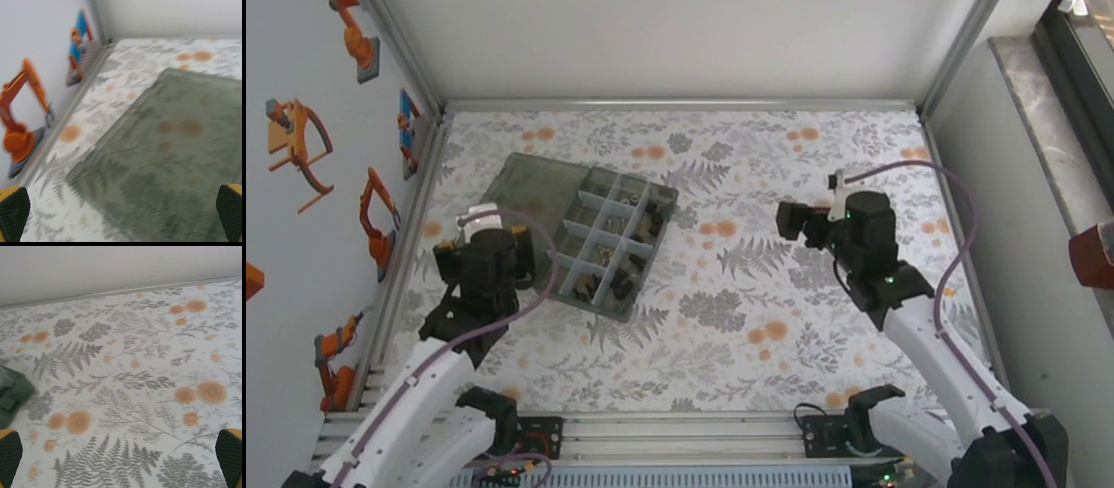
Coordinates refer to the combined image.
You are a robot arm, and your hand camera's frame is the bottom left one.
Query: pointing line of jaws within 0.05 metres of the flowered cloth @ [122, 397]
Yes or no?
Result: No.
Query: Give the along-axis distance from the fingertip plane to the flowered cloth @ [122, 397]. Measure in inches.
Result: That'd be 8 inches.
